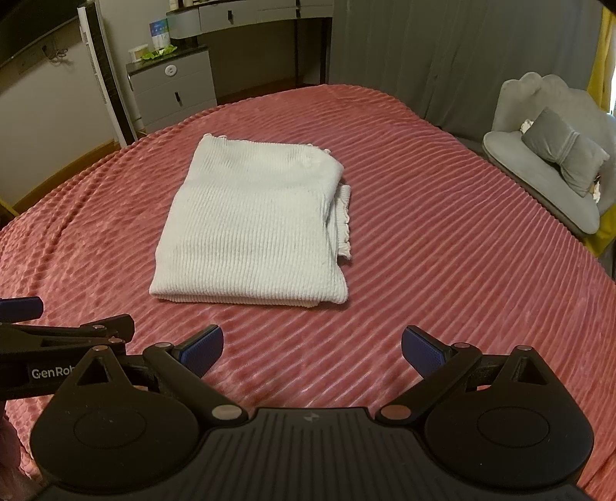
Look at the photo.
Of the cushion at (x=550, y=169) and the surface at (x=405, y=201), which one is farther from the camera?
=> The cushion at (x=550, y=169)
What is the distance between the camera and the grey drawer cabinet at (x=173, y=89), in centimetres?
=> Approx. 102.4 cm
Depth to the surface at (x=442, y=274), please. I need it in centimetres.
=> Approx. 29.6 cm
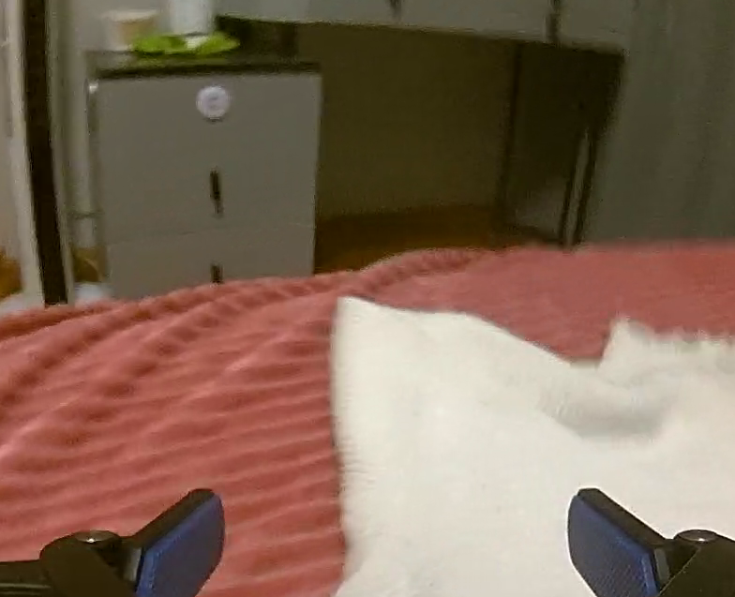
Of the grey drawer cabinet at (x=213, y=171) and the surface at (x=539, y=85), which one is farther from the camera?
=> The surface at (x=539, y=85)
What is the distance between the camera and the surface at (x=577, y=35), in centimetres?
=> Approx. 132.4 cm
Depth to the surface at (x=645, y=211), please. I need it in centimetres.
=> Approx. 141.8 cm
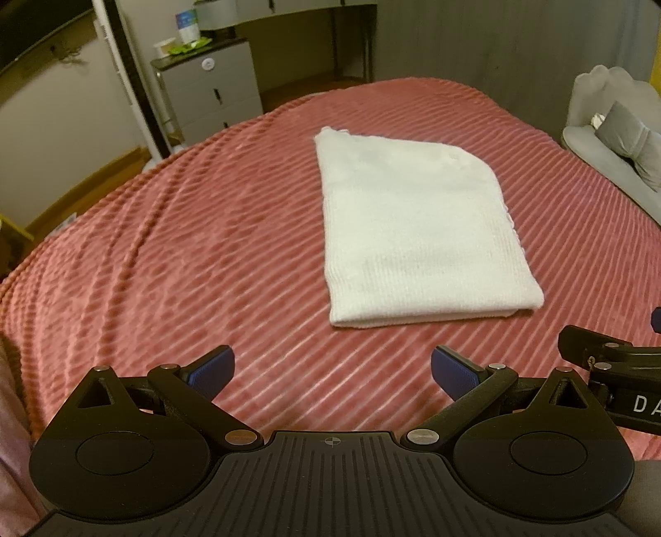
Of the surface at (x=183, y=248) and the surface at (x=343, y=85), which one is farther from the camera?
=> The surface at (x=343, y=85)
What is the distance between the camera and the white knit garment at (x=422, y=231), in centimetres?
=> Approx. 31.9 cm
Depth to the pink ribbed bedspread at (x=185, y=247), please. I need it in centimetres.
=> Approx. 33.1 cm
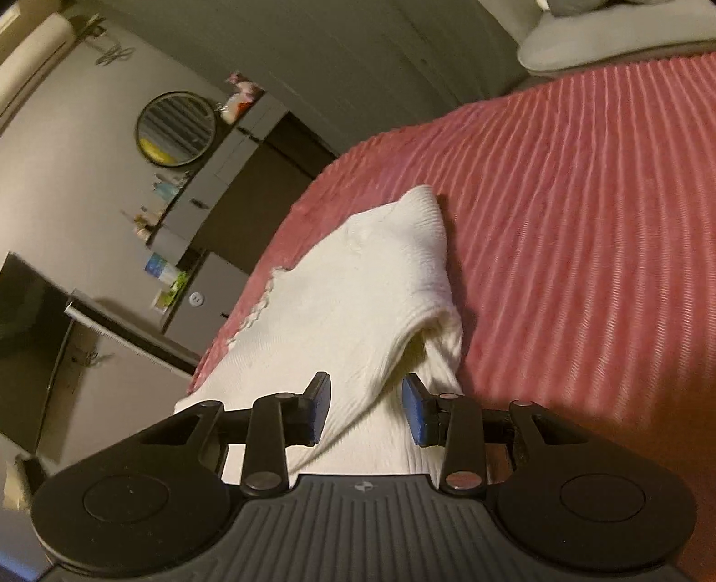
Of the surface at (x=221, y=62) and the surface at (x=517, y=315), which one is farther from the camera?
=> The surface at (x=221, y=62)
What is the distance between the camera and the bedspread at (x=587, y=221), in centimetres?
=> Approx. 14.4 cm
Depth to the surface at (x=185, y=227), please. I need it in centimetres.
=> Approx. 116.1 cm
